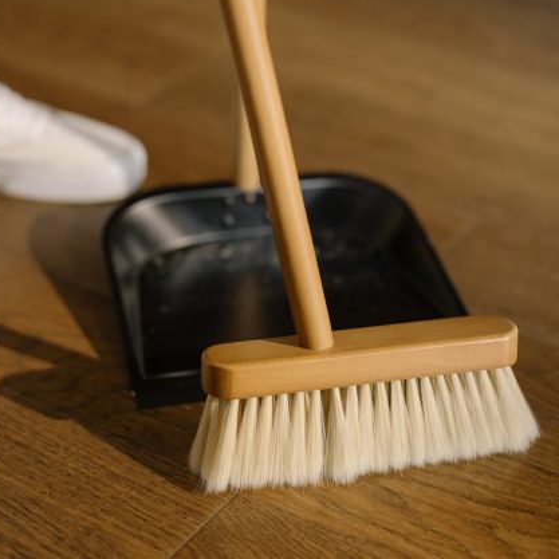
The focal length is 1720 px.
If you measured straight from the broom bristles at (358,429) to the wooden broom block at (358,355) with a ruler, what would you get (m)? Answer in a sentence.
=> In the real scene, the broom bristles at (358,429) and the wooden broom block at (358,355) are separated by 0.06m, point to point.
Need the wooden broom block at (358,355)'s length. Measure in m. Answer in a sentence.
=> The true length of the wooden broom block at (358,355), not its pixel size, is 0.22m.
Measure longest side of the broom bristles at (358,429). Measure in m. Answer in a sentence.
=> A ruler laid along the broom bristles at (358,429) would read about 0.25m.
